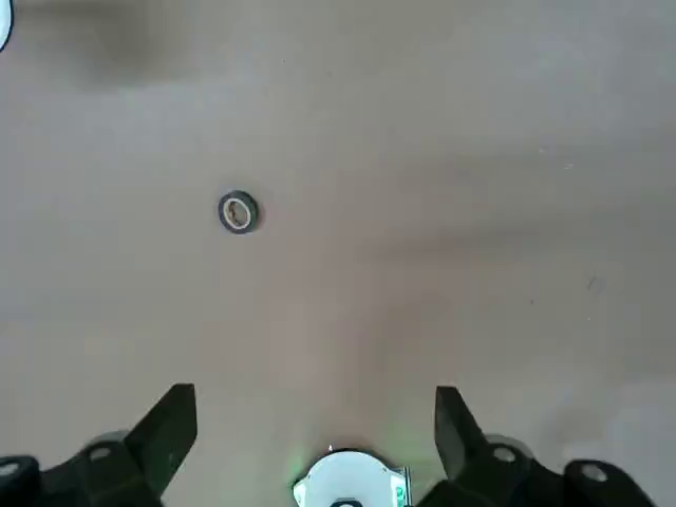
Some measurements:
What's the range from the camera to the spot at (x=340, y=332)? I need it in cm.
60.4 centimetres
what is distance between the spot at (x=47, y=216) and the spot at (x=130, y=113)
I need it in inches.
7.4 inches
